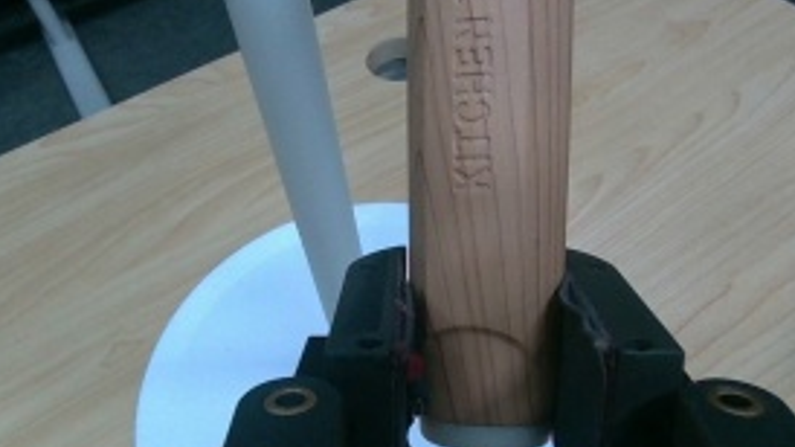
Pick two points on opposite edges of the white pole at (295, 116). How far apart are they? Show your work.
Actual span: about 1.9 cm
Edge pixels: (266, 126), (333, 105)
Apparent span = sqrt((333 - 266)^2 + (126 - 105)^2) = 70 px
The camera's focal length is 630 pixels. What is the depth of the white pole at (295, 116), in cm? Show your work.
Depth = focal length * actual span / apparent span = 630 * 1.9 / 70 = 17.1 cm
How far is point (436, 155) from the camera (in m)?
0.09
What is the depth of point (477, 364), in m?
0.09
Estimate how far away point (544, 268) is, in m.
0.09
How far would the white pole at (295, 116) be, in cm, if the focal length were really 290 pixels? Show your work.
Depth = focal length * actual span / apparent span = 290 * 1.9 / 70 = 7.9 cm
